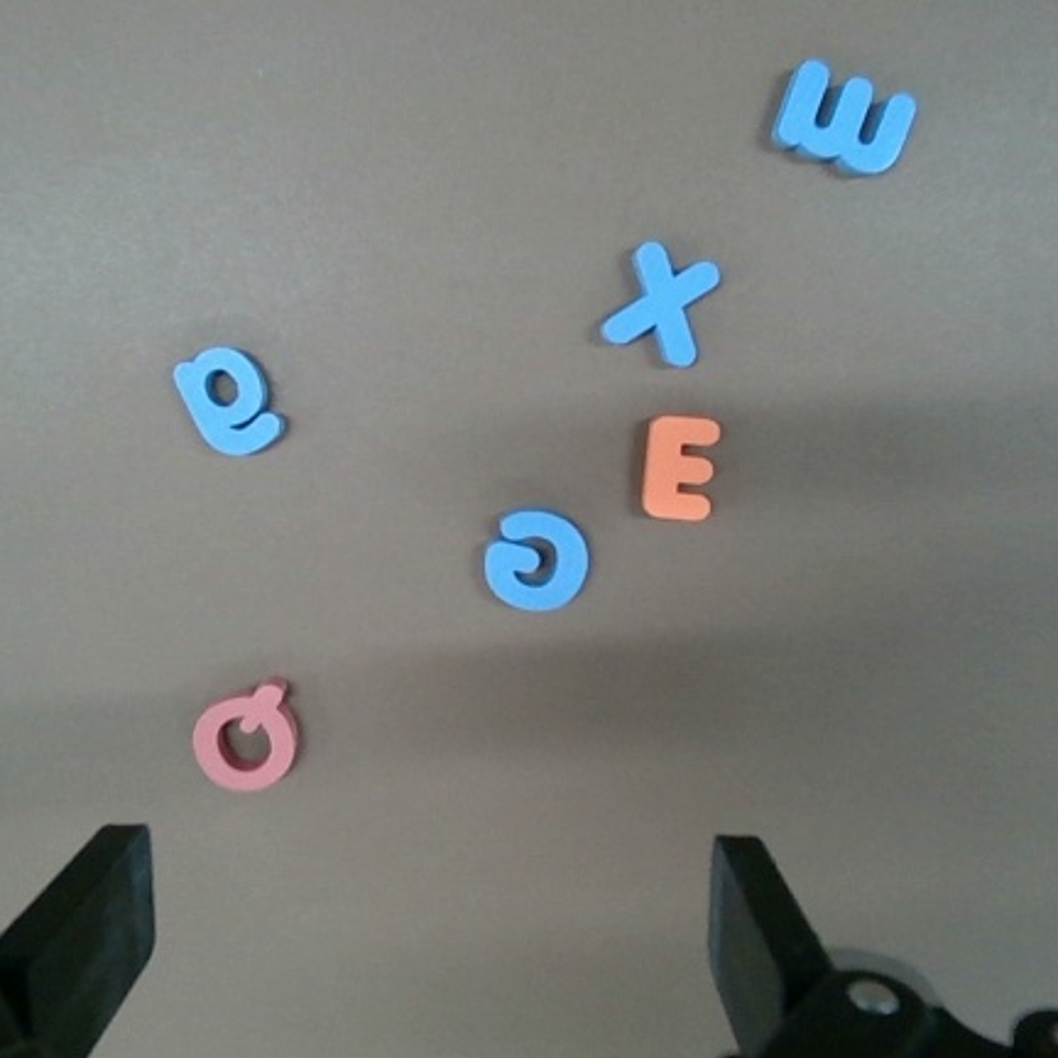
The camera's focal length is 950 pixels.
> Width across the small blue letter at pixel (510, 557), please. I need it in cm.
3.2 cm
